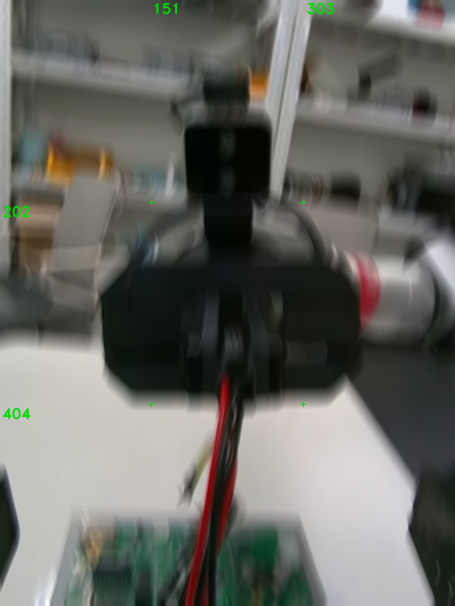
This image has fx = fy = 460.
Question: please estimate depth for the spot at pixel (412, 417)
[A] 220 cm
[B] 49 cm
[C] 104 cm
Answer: A

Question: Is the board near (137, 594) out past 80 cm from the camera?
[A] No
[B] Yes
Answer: A

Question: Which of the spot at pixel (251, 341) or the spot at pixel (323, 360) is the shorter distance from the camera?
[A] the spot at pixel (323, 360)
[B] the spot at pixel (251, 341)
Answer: B

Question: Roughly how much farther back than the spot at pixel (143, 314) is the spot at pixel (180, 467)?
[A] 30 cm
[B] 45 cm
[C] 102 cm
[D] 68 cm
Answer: B

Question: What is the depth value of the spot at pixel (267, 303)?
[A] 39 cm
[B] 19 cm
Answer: B

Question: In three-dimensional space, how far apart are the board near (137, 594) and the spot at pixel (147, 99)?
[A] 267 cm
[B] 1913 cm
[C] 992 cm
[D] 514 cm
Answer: A

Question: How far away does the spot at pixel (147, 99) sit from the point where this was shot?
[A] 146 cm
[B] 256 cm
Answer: B

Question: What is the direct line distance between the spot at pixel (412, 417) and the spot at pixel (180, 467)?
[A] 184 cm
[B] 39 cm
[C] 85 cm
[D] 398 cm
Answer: A

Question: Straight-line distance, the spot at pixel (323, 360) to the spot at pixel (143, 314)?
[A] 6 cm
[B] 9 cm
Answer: B

